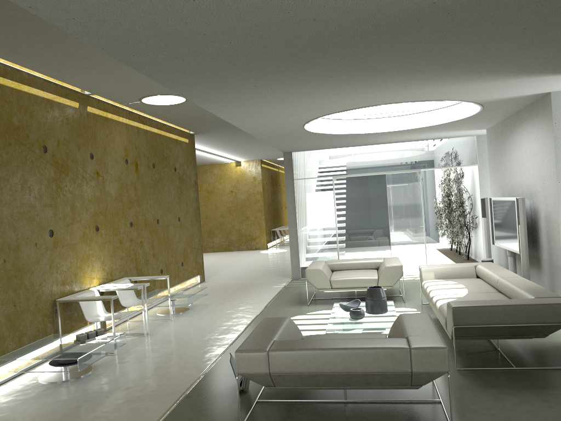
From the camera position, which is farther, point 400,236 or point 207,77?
point 400,236

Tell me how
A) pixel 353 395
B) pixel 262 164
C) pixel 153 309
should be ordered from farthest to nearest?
pixel 262 164, pixel 153 309, pixel 353 395

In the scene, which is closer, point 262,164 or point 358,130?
point 358,130

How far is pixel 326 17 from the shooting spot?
115 inches

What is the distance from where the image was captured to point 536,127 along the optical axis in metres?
6.29

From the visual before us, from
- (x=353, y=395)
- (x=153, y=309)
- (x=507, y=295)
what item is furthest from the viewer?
(x=153, y=309)

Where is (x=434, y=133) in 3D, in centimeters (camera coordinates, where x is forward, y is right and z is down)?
(890, 283, -141)

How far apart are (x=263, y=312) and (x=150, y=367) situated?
2.49 meters

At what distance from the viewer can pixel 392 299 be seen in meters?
7.58

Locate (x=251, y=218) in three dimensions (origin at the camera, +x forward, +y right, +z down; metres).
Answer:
(17.83, -1.06, 0.31)

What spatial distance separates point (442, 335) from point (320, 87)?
10.1ft

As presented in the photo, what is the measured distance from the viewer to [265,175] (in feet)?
60.5

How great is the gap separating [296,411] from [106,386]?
196 cm

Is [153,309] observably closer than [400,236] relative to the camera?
Yes

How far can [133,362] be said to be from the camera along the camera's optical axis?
17.3ft

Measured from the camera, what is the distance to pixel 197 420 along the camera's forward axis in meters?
3.71

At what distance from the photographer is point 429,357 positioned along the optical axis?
3242 millimetres

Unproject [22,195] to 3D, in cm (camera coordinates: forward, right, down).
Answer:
(533, -283, -17)

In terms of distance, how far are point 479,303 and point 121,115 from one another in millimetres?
5882

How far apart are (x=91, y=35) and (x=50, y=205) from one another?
339 cm

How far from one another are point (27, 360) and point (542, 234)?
20.6ft

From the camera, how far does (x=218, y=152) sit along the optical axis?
47.6 feet

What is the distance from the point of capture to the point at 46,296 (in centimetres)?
560
